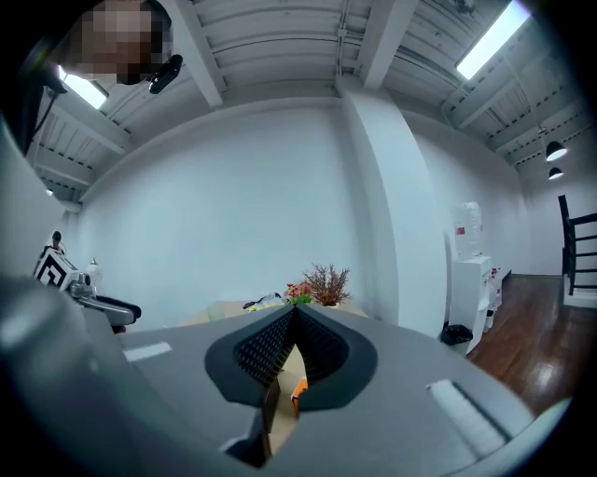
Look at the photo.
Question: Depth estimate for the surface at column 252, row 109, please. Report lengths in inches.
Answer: 46.0 inches.

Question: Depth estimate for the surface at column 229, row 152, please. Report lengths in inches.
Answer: 44.1 inches.

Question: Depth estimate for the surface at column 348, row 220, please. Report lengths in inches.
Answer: 43.0 inches.

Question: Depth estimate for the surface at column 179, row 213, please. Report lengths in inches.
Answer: 41.6 inches.

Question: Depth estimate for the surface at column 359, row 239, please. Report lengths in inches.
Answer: 42.5 inches.

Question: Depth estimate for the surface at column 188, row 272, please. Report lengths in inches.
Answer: 40.0 inches.

